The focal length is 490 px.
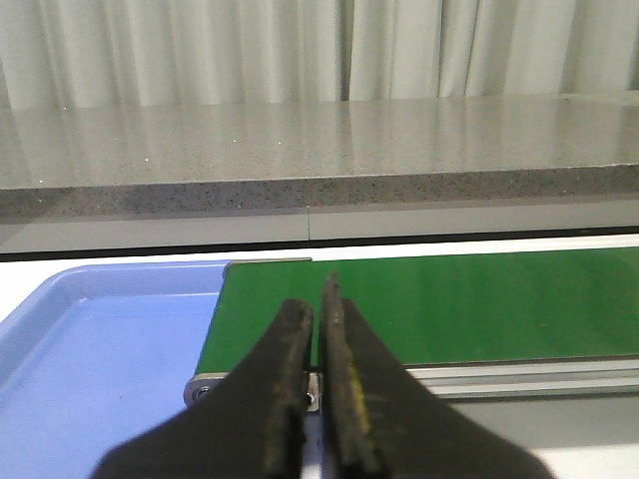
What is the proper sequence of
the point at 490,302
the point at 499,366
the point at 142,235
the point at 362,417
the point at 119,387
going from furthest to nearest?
the point at 142,235 → the point at 119,387 → the point at 490,302 → the point at 499,366 → the point at 362,417

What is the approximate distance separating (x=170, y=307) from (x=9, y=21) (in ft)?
2.936

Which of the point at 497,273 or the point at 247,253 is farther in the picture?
the point at 247,253

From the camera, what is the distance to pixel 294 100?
46.03 inches

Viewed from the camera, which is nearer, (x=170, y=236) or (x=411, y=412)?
(x=411, y=412)

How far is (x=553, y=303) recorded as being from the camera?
1.195 feet

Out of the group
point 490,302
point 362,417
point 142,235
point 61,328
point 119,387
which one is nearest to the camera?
point 362,417

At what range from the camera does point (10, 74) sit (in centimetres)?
108.5

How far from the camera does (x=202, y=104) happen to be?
3.851ft

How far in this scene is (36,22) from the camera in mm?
1066

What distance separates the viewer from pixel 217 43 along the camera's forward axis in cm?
109.3

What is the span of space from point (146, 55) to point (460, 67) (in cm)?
71.1

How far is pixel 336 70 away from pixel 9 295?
81.6 cm

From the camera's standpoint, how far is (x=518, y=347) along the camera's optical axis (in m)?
0.318

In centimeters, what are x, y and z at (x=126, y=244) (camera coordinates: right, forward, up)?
(-24.7, 62.7, -3.5)

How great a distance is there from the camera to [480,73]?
3.710 ft

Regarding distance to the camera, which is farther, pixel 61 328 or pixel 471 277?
pixel 61 328

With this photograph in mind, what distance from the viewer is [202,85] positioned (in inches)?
45.39

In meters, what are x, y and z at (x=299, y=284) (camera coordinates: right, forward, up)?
(-0.018, 0.410, -0.057)

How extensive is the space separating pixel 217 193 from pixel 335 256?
0.165 m

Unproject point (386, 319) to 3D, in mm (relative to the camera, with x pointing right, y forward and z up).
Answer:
(48, 357, -75)

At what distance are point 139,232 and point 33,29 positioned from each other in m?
0.732

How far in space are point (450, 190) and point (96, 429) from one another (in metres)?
0.447
